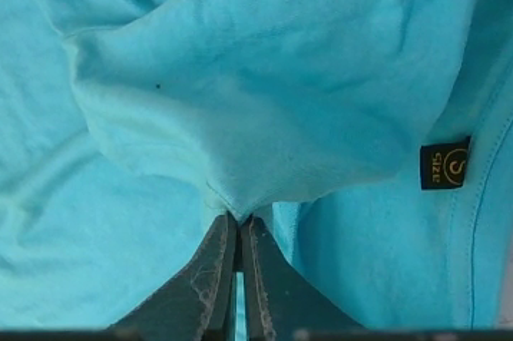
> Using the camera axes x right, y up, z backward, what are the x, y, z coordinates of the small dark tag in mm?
(68, -2, -193)
